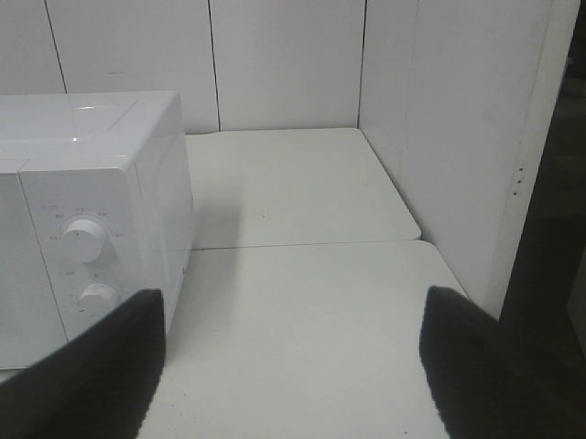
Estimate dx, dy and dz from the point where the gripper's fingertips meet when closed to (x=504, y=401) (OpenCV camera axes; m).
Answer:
(0.037, 0.004, -0.039)

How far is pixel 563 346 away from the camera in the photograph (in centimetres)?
152.1

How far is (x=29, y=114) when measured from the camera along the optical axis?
55.2cm

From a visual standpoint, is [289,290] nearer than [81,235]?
No

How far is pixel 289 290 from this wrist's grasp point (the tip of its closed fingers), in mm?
542

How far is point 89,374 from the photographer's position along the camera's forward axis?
0.08m

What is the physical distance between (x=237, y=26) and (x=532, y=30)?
0.77m

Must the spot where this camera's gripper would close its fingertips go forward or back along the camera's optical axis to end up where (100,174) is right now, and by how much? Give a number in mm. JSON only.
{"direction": "forward", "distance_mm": 290}

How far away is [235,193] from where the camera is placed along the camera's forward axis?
0.92m

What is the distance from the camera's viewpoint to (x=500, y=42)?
532mm

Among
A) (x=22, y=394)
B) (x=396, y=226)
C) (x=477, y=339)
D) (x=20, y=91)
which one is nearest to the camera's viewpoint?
(x=22, y=394)

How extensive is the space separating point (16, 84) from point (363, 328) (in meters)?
1.03

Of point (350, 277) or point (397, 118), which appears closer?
point (350, 277)

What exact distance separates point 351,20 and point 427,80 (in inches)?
17.44

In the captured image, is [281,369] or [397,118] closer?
[281,369]

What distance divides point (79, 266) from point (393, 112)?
67.4cm

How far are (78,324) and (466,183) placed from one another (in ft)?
1.67

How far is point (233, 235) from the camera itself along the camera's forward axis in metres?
0.78

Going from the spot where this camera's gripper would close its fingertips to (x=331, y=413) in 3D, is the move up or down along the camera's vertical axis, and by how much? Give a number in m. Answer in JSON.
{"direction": "down", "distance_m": 0.187}

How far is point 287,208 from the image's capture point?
2.812 ft

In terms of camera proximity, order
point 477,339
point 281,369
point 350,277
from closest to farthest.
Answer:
point 477,339 < point 281,369 < point 350,277

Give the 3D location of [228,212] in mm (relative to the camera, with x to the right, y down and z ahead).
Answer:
(-121, 19, 849)

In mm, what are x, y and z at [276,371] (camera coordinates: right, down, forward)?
(-20, 193, 524)

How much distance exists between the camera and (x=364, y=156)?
3.517 ft

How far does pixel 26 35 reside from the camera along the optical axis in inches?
42.21

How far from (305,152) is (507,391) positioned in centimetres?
103.3

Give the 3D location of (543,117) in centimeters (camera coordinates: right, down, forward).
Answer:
(26.0, -8.9, 48.1)
